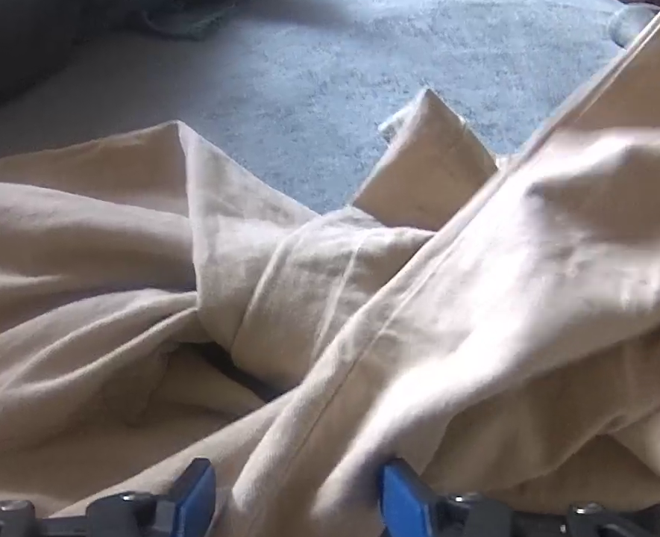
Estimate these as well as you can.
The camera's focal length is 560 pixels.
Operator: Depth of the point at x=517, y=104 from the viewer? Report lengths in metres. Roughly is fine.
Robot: 0.38 m
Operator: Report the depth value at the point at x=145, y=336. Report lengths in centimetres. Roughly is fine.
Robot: 18 cm
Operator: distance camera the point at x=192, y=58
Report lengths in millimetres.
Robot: 386 mm
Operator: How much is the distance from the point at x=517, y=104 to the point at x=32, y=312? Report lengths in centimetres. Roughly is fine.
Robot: 34 cm
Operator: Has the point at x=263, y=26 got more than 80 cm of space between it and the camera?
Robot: no
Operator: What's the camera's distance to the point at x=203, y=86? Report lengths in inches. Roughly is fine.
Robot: 14 in
